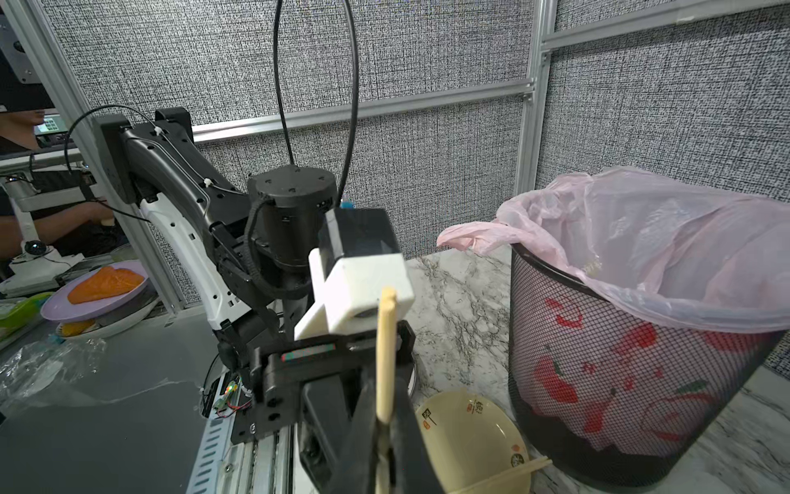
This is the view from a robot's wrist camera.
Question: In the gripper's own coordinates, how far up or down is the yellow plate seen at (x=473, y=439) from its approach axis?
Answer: The gripper should go 31.7 centimeters down.

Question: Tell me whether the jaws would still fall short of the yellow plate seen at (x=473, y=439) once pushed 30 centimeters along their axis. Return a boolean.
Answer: False

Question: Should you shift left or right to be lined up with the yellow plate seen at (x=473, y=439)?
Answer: For the yellow plate seen at (x=473, y=439), it's right.

